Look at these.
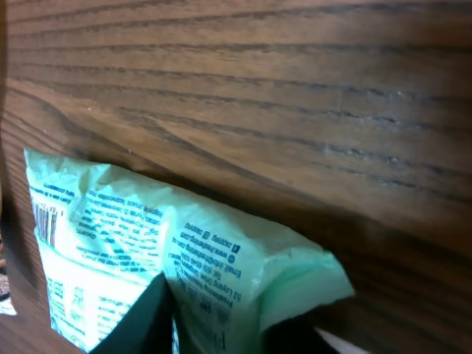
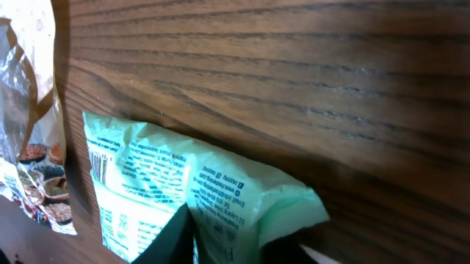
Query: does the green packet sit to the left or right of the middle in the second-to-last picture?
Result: Left
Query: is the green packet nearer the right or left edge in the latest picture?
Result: Left
